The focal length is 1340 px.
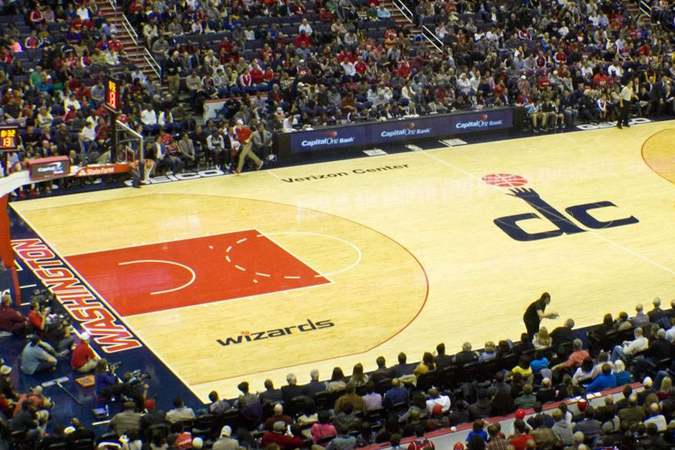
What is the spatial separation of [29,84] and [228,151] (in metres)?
5.23

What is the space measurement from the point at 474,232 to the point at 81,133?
33.1 feet

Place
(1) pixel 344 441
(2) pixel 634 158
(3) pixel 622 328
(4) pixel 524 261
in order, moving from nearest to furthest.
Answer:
(1) pixel 344 441, (3) pixel 622 328, (4) pixel 524 261, (2) pixel 634 158

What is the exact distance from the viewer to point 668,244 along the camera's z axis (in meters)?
27.7

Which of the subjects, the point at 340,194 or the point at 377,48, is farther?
the point at 377,48

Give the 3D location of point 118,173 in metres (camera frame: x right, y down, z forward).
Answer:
(-5.15, -1.22, 31.79)

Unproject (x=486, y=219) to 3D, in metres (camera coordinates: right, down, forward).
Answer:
(3.29, -0.13, 29.32)

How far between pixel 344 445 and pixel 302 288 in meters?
8.71

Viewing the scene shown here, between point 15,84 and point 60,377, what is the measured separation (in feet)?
44.7

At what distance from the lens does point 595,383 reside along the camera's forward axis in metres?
18.7

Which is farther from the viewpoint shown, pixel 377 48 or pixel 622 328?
pixel 377 48

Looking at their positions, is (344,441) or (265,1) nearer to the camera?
(344,441)

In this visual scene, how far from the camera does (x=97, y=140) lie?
32.7 m

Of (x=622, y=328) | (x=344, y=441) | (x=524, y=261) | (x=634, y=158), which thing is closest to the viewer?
(x=344, y=441)

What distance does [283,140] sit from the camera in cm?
3372

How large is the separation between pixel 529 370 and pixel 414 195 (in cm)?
1141

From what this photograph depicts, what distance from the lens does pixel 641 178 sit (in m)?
32.5

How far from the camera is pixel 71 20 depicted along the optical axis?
36433 millimetres

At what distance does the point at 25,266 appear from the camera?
26367mm

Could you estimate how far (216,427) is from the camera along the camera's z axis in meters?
18.3

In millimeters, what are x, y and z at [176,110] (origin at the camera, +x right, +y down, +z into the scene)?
(-4077, -2920, 34175)

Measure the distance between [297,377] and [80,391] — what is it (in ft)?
11.2

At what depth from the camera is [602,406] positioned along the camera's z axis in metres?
16.6
